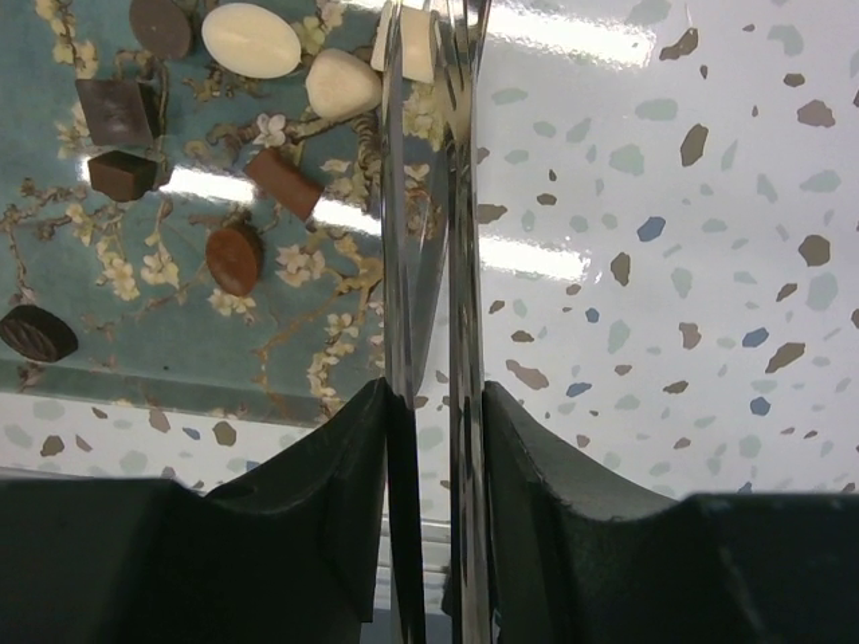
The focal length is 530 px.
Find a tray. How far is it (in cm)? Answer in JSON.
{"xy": [278, 354], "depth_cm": 30.4}
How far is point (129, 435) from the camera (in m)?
0.330
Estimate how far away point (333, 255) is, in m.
0.280
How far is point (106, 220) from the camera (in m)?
0.266
